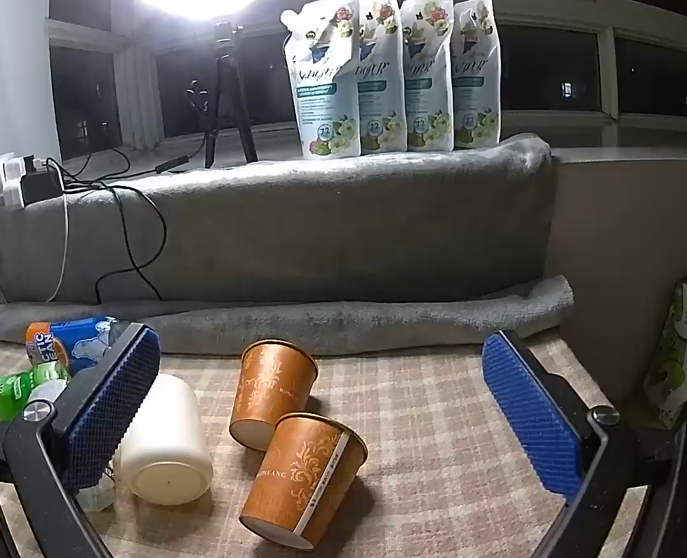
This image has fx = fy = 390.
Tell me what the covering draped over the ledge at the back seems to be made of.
Soft grey fabric
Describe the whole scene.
Two orange-brown cups, a cream container and a couple of bottles lie on a checked cloth between the jaws of a gripper. Behind them is a ledge draped in grey fabric, with four floral pouches, a lit lamp on a tripod and some black cables. The windows at the back are dark.
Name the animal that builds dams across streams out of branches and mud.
The beaver
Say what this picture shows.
A gripper with blue-padded jaws is held over a checked cloth with two patterned cups, a cream container and some bottles on it.
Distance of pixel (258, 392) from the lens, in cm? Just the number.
30.5
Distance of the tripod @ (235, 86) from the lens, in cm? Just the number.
44.8
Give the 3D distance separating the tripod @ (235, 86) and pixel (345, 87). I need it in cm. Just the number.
14.4
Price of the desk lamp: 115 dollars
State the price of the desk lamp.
The desk lamp costs 115 dollars.
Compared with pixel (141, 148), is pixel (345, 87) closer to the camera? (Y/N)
Y
